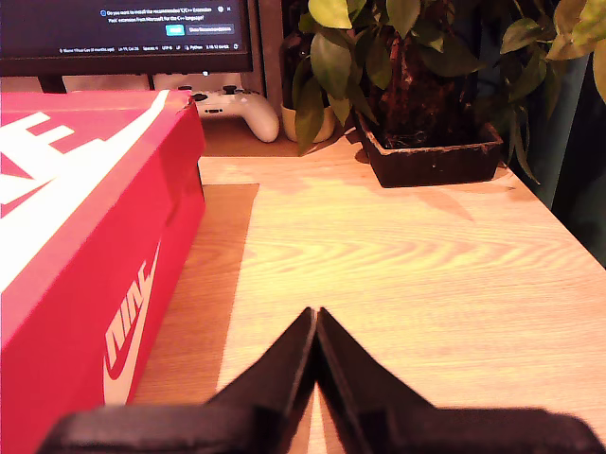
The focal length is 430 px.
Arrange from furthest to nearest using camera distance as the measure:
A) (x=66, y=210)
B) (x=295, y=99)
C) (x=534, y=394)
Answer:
1. (x=295, y=99)
2. (x=534, y=394)
3. (x=66, y=210)

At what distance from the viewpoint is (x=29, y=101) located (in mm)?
340

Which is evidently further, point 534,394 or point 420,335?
point 420,335

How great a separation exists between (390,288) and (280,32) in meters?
0.341

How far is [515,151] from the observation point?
457 mm

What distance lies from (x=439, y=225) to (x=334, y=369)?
305mm

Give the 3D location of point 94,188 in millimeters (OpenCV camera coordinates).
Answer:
(-111, -20, 224)

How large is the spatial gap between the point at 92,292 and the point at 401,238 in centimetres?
24.5

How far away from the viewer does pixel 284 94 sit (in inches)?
20.27

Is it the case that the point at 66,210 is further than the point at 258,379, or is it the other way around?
the point at 66,210

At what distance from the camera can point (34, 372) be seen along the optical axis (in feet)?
0.490

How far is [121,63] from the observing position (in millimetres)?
408

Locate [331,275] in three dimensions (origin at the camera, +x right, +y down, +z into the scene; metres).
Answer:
(0.018, 0.037, 0.328)

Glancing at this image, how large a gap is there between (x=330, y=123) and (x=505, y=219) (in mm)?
237

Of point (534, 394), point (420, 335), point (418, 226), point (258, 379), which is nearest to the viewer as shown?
point (258, 379)

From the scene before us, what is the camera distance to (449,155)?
410 mm

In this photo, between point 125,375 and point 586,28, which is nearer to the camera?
point 125,375

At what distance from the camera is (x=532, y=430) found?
0.176 feet

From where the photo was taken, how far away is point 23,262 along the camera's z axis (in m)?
0.173

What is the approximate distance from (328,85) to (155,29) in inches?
6.43

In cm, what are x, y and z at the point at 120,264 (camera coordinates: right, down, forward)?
(-9.4, 1.9, 21.7)

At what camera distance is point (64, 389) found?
6.57 inches

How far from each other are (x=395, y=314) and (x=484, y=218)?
14.9 cm
